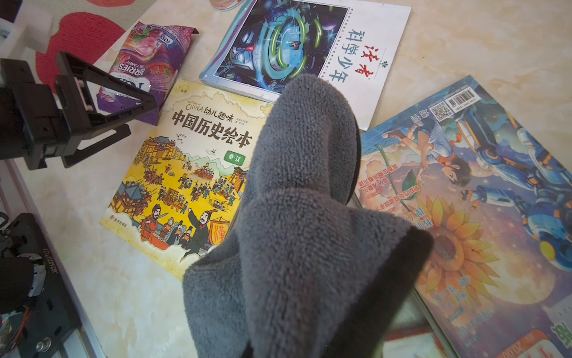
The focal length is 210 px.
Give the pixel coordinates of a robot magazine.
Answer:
[469, 202]

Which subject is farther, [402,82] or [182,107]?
[182,107]

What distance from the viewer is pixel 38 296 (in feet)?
0.872

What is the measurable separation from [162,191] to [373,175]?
0.277 m

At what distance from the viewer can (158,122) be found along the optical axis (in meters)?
0.324

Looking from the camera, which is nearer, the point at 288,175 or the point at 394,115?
the point at 288,175

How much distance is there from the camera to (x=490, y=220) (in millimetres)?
209

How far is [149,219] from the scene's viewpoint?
27.8cm

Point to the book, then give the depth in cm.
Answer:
(187, 172), 28.7 cm

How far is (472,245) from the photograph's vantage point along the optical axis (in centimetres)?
20.6

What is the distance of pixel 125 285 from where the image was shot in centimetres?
26.0

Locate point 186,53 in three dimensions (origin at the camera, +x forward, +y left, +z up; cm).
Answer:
(35.8, 17.5, 20.4)

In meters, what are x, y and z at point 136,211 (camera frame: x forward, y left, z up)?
(0.287, 0.208, -0.041)

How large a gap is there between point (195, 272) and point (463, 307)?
23.8 cm

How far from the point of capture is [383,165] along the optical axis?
242 mm

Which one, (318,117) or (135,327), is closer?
(318,117)

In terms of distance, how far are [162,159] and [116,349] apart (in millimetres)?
220

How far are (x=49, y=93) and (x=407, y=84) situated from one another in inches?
14.48

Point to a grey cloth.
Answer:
(303, 218)

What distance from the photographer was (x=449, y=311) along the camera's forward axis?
0.195m
